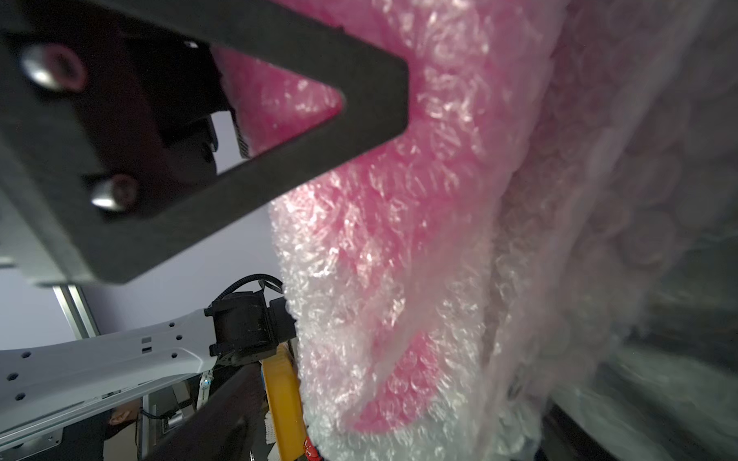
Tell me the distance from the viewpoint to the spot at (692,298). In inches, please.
2.6
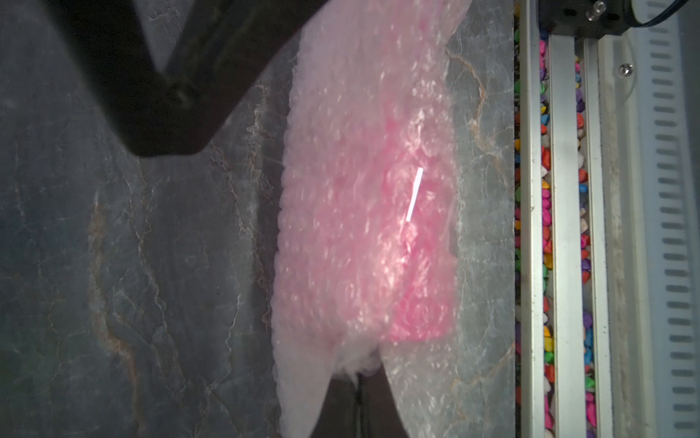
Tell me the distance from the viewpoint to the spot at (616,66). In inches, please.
7.7
